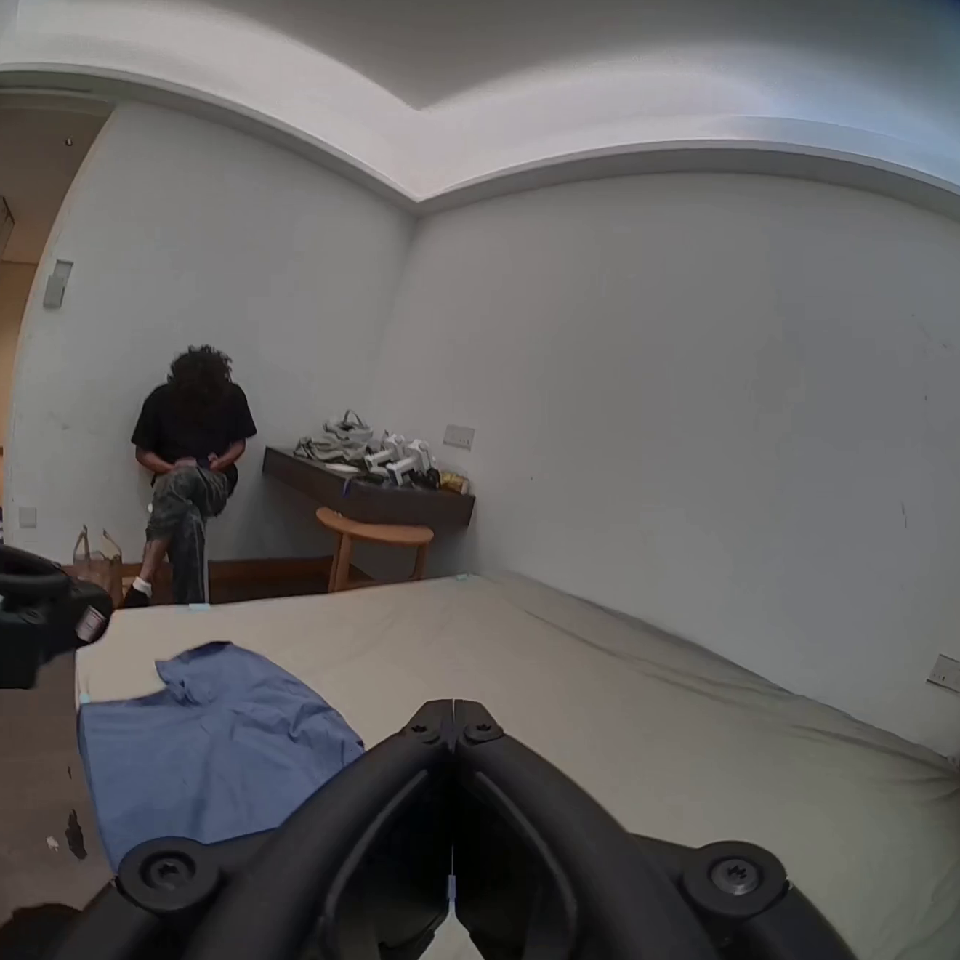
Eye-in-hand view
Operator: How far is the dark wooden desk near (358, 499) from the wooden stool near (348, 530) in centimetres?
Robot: 15.3 centimetres.
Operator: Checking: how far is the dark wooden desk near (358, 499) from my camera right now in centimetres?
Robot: 144.0 centimetres.
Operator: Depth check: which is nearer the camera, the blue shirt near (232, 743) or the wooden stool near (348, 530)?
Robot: The blue shirt.
